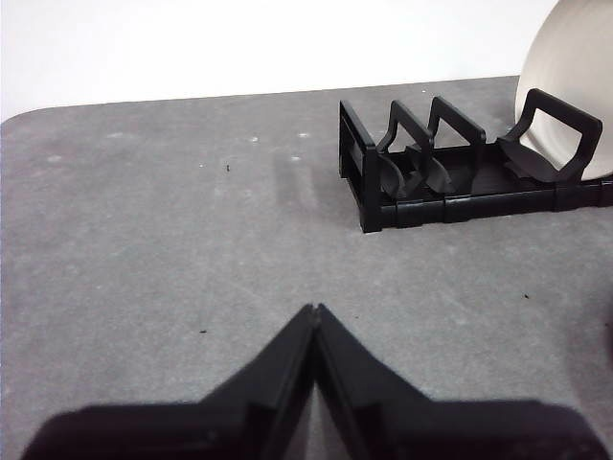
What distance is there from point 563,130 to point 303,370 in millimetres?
471

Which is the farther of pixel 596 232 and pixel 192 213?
pixel 192 213

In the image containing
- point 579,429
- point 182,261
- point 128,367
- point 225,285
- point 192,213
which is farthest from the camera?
point 192,213

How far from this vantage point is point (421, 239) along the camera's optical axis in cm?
37.0

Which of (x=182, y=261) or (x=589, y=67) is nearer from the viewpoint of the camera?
(x=182, y=261)

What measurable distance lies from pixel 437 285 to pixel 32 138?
23.02 inches

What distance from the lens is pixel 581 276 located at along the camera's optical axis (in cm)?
32.2

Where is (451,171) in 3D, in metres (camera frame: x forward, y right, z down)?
(0.446, 0.141, -0.061)

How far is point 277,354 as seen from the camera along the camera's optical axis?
9.8cm

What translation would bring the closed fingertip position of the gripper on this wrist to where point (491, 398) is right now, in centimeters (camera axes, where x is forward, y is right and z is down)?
(11.9, 9.7, 6.3)

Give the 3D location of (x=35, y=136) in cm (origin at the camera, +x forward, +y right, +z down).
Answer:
(61.0, -38.7, -13.1)

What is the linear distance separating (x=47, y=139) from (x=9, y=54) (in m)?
0.195

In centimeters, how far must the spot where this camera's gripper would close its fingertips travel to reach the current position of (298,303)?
18.9

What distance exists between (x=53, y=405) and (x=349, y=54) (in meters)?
0.647

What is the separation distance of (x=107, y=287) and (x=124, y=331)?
5.3 cm

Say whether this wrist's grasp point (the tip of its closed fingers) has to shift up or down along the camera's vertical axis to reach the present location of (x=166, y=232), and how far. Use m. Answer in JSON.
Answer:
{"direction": "up", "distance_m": 0.028}

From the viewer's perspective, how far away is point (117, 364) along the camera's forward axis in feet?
0.893

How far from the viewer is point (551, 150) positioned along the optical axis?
46.0 cm

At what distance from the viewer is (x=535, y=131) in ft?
1.562

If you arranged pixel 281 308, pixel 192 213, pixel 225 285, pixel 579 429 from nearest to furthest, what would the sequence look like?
pixel 579 429 → pixel 281 308 → pixel 225 285 → pixel 192 213

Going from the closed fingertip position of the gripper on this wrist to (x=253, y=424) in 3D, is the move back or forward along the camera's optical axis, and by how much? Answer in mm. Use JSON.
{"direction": "back", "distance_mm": 64}

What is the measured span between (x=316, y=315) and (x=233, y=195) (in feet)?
1.123

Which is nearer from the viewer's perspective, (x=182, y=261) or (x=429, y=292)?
(x=429, y=292)

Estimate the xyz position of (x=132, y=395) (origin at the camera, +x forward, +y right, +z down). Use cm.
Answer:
(25.3, -10.5, 9.5)

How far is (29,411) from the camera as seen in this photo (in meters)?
0.247

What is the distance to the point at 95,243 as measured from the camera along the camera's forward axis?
38.3 cm

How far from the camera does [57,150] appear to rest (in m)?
0.564
